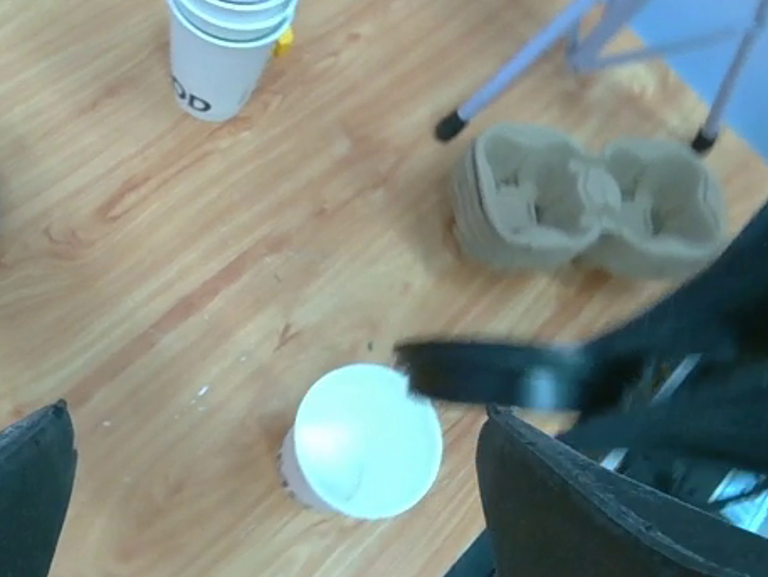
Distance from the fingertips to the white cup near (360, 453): 38.3 cm.
